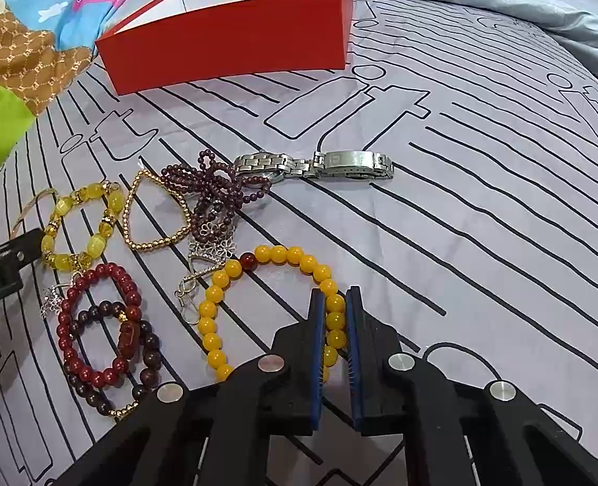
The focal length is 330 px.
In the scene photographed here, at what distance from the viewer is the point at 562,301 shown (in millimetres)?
107

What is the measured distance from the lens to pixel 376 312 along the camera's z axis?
4.89 inches

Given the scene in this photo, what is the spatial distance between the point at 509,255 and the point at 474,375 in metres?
0.058

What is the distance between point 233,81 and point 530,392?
275 mm

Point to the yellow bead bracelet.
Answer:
(272,314)

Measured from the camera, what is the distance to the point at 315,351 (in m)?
0.084

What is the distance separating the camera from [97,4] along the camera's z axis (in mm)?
405

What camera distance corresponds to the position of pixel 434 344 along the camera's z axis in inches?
4.43

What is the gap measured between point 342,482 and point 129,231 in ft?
0.524

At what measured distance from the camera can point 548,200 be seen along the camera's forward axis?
13.4 cm

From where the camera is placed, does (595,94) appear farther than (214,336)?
Yes

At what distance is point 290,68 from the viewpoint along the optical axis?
0.756ft

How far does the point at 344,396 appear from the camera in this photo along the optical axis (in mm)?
109

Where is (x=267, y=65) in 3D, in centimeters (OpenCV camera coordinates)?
(-2.8, -13.8, 23.0)

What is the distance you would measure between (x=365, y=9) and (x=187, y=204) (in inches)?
12.37

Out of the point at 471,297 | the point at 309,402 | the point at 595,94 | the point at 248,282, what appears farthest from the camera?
the point at 595,94

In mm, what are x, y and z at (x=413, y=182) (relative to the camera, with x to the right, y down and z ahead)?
(57, -30, 156)

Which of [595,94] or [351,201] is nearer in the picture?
[351,201]
